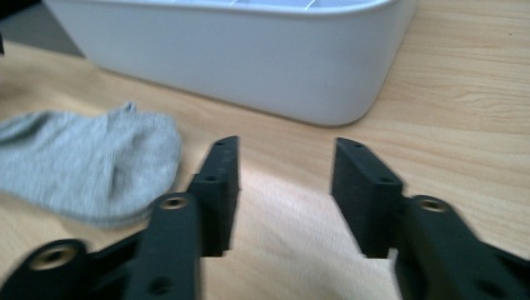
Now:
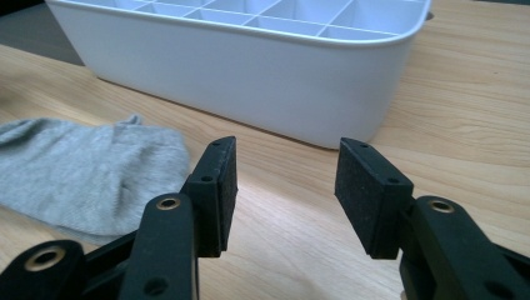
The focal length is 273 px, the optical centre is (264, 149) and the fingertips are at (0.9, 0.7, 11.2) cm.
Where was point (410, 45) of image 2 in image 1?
[407, 9]
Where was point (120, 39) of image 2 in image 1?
[114, 27]
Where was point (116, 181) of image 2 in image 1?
[110, 166]
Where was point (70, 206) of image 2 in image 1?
[70, 192]
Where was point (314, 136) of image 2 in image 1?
[308, 114]
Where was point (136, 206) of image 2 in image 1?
[130, 189]
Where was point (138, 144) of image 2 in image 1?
[131, 130]
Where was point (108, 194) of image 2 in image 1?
[102, 179]
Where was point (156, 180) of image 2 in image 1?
[149, 163]
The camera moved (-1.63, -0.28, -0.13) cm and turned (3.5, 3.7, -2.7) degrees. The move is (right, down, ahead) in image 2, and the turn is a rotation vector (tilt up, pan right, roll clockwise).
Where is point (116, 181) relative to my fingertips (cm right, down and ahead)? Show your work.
Match in image 1: (110, 166)
Lens distortion: small
Without the rotation = (110, 166) rotated by (-3.5, -3.7, 2.7) degrees = (84, 176)
Disparity in x = 84 - 116 = -32 px
Pixels from centre = 84 - 264 = -180 px
Depth = (focal length * move right - pixels from centre * move ahead) / disparity = (273 * (-1.63) - (-180) * (-0.13)) / (-32) = (-444.99 - 23.4) / (-32) = -468.39 / (-32) = 14.6 cm
Right of the camera = (x - centre x) * depth / focal length = (116 - 264) * 14.6 / 273 = -7.9 cm
Down from the camera = (y - centre y) * depth / focal length = (181 - 149) * 14.6 / 273 = 1.7 cm
Offset = (right, down, depth) - fingertips = (-7.9, 1.7, 14.6) - (0.9, 0.7, 11.2) = (-8.8, 1.0, 3.4) cm
Between the fingers? no
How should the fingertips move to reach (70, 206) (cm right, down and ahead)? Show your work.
Match in image 1: (70, 192)
Lens distortion: small
Without the rotation = (70, 192) rotated by (-3.5, -3.7, 2.7) degrees = (37, 202)
Disparity in x = 37 - 70 = -33 px
Pixels from centre = 37 - 264 = -227 px
Depth = (focal length * move right - pixels from centre * move ahead) / disparity = (273 * (-1.63) - (-227) * (-0.13)) / (-33) = (-444.99 - 29.51) / (-33) = -474.5 / (-33) = 14.4 cm
Right of the camera ~ -10.4 cm
Down from the camera ~ 3.1 cm
Offset = (right, down, depth) - fingertips = (-10.4, 3.1, 14.4) - (0.9, 0.7, 11.2) = (-11.3, 2.4, 3.2) cm
Between the fingers? no
